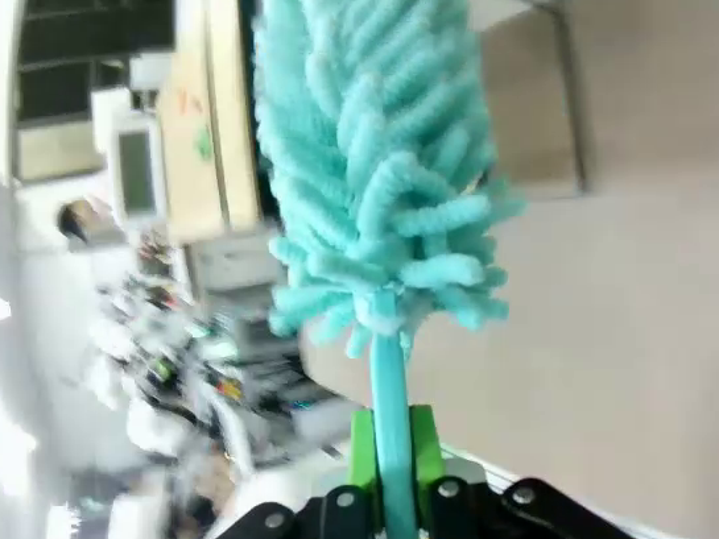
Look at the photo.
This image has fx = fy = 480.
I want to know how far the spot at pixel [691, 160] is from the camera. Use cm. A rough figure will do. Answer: 35
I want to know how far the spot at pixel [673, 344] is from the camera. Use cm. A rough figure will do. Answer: 38
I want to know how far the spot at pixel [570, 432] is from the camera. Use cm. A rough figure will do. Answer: 51
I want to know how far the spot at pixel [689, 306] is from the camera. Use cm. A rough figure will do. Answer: 36
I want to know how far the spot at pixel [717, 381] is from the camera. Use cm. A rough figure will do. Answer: 33
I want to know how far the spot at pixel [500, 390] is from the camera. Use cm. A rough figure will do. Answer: 65
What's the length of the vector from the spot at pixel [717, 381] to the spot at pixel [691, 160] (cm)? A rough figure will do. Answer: 20
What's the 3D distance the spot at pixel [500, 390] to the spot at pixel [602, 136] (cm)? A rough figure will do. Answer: 38
